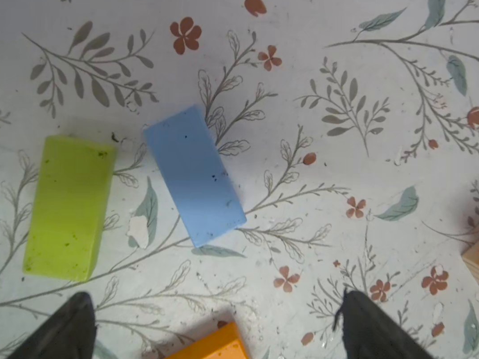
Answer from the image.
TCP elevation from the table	0.069 m.
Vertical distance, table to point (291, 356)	0.000 m.
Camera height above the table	0.159 m.
